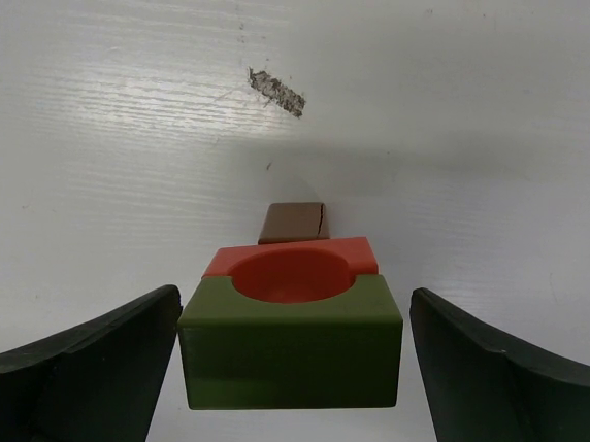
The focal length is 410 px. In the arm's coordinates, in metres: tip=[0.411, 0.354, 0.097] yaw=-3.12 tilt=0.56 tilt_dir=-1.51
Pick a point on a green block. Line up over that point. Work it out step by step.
Green block: at (328, 352)
Where the gripper would land: (293, 296)
Gap right in the picture ≈ 0.012 m
Gap up in the picture ≈ 0.003 m
Picture right, in the arm's axes = (cos(yaw), sin(yaw)) = (cos(-3.12), sin(-3.12)) = (-1.000, -0.022)
Picture up, in the arm's axes = (-sin(yaw), cos(yaw)) = (0.022, -1.000)
Move = gap right × picture right + gap up × picture up = 0.012 × (-1.000, -0.022) + 0.003 × (0.022, -1.000) = (-0.012, -0.003) m
Goal = tip + move = (0.411, 0.354) + (-0.012, -0.003) = (0.399, 0.351) m
Distance to move = √((-0.012)² + (-0.003)²) = 0.012 m
Already lined up (within 0.02 m)? 0.012 < 0.02, so yes
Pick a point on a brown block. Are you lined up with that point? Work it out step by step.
Brown block: at (292, 222)
Where the gripper would land: (293, 296)
Gap right in the picture ≈ -0.004 m
Gap up in the picture ≈ 0.017 m
Picture right, in the arm's axes = (cos(yaw), sin(yaw)) = (cos(-3.12), sin(-3.12)) = (-1.000, -0.022)
Picture up, in the arm's axes = (-sin(yaw), cos(yaw)) = (0.022, -1.000)
Move = gap right × picture right + gap up × picture up = -0.004 × (-1.000, -0.022) + 0.017 × (0.022, -1.000) = (0.004, -0.017) m
Goal = tip + move = (0.411, 0.354) + (0.004, -0.017) = (0.415, 0.337) m
Distance to move = √(0.004² + (-0.017)²) = 0.017 m
Lined up (within 0.02 m)? 0.017 < 0.02, so yes
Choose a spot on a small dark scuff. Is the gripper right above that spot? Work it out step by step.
Small dark scuff: at (262, 81)
Where the gripper would land: (293, 296)
Gap right in the picture ≈ -0.020 m
Gap up in the picture ≈ 0.078 m
Picture right, in the arm's axes = (cos(yaw), sin(yaw)) = (cos(-3.12), sin(-3.12)) = (-1.000, -0.022)
Picture up, in the arm's axes = (-sin(yaw), cos(yaw)) = (0.022, -1.000)
Move = gap right × picture right + gap up × picture up = -0.020 × (-1.000, -0.022) + 0.078 × (0.022, -1.000) = (0.022, -0.078) m
Goal = tip + move = (0.411, 0.354) + (0.022, -0.078) = (0.433, 0.276) m
Distance to move = √(0.022² + (-0.078)²) = 0.081 m
Lined up (within 0.02 m)? 0.081 ≥ 0.02, so no
